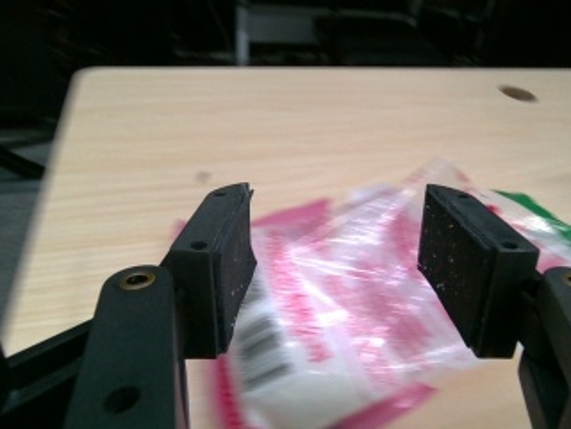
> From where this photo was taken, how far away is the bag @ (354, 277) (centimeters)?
19.1 cm
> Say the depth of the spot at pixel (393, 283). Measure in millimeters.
191 mm
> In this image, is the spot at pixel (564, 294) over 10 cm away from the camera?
No
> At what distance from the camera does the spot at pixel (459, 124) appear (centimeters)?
42.9 cm
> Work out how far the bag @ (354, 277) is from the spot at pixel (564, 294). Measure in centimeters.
12.9 cm
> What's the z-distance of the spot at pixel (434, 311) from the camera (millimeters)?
183 mm
